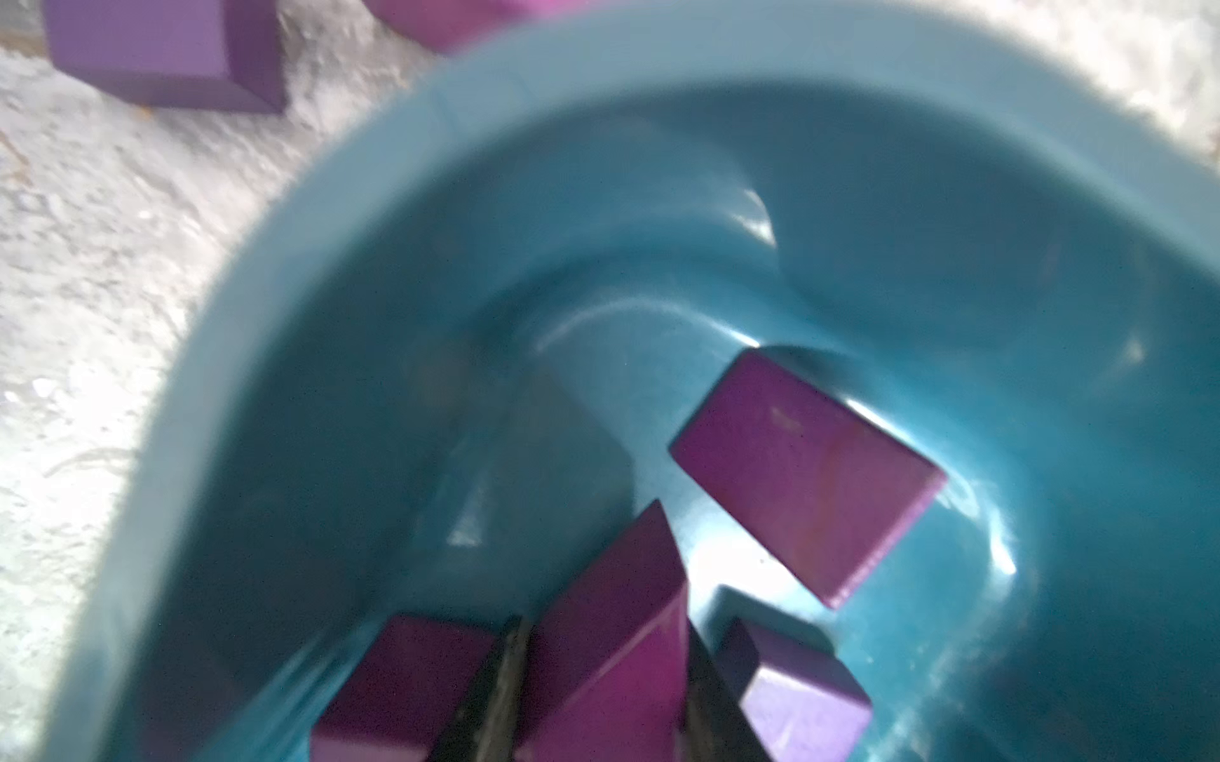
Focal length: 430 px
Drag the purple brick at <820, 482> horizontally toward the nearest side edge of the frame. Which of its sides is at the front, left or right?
Right.

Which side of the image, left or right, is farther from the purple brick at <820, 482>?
Left.

